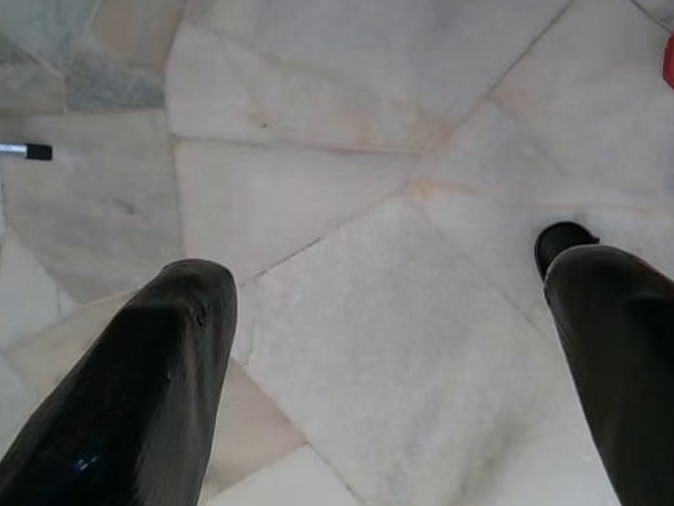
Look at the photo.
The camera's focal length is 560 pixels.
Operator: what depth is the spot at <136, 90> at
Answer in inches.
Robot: 29.5 inches
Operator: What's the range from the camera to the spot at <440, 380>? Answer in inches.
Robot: 25.8 inches
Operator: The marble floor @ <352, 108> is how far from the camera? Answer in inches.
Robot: 26.0 inches
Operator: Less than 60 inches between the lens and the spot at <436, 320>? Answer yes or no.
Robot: yes
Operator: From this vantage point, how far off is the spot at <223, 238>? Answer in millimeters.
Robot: 728 millimeters
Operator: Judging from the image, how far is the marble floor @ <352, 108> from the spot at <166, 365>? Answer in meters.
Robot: 0.624 meters
